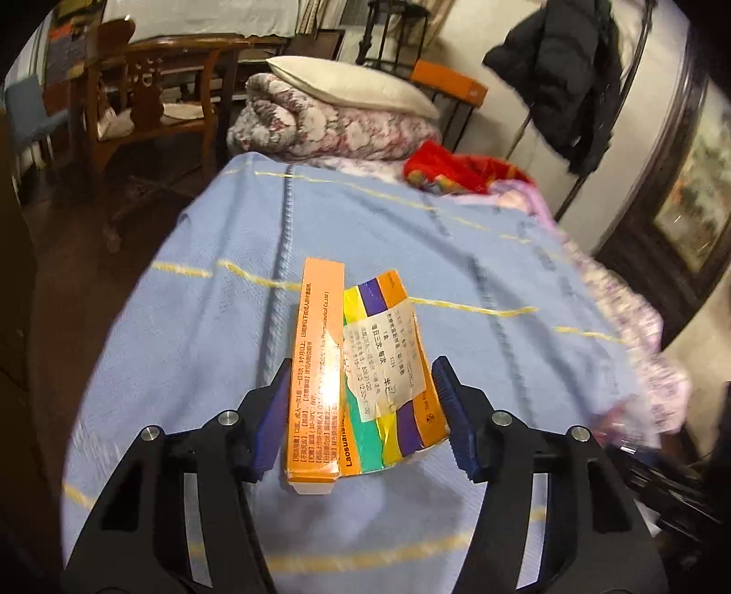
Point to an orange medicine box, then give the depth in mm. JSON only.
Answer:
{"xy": [352, 375], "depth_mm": 121}

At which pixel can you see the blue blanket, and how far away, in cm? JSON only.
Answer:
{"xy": [503, 297], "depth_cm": 22.8}

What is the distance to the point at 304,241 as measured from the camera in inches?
8.27

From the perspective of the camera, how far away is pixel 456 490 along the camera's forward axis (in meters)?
0.112

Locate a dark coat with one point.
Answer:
(571, 69)

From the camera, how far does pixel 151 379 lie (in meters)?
0.108

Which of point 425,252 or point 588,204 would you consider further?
point 588,204

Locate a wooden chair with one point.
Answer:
[151,101]

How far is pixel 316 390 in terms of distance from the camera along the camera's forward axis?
0.103 meters

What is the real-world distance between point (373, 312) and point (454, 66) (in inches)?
69.50

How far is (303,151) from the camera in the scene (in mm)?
724

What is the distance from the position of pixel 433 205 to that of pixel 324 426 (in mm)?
290

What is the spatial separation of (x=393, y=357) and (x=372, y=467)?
0.049 metres

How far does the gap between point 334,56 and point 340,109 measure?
67.39 inches

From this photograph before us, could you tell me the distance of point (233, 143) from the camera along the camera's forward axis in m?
0.890

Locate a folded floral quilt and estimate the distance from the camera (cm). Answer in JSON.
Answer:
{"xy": [338, 124], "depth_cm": 74.1}

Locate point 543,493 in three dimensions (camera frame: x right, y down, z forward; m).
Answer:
(0.108, 0.123, 0.113)

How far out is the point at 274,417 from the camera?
8.2cm

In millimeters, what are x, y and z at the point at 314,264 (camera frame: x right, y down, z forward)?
(-26, -14, 142)

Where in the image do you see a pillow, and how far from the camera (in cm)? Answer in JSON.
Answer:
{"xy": [352, 87], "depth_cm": 74.4}

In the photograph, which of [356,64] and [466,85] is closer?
[466,85]

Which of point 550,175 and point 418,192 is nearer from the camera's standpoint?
point 418,192

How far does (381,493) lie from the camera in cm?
10.5
